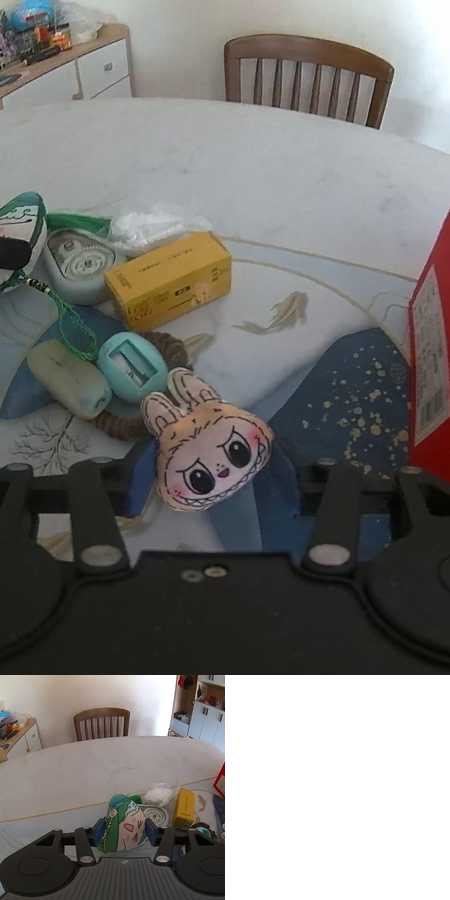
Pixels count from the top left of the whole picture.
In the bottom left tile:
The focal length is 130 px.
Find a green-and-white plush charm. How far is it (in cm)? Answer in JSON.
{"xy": [124, 827], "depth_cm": 13.6}
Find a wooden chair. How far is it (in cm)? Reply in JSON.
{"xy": [102, 712], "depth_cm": 87.4}
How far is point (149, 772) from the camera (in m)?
0.32
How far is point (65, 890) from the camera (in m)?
0.04
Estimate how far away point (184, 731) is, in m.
2.40
